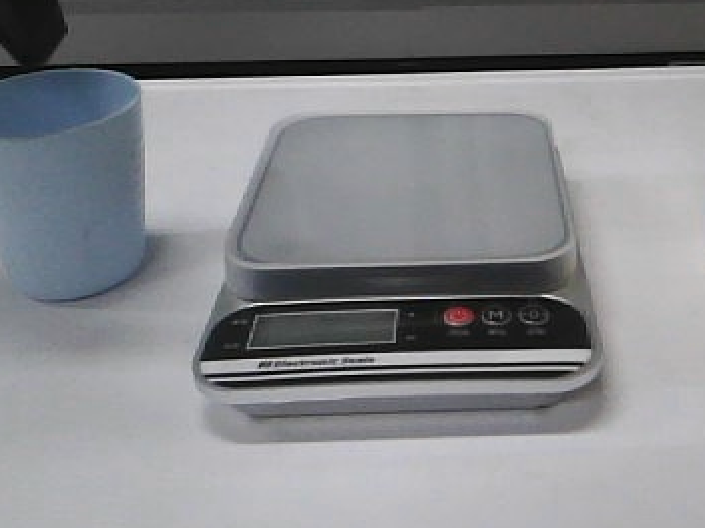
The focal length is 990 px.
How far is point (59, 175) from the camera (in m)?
0.393
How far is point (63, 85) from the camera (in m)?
0.450
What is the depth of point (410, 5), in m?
0.664
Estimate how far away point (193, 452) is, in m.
0.342
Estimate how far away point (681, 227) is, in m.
0.477
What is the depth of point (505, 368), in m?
0.349
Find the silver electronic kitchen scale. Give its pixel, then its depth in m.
(374, 253), 0.393 m
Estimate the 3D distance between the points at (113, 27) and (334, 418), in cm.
40.9
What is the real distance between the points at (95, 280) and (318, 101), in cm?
23.7
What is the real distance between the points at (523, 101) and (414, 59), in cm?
9.3
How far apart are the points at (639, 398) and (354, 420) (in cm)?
10.5
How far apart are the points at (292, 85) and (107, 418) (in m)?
0.325
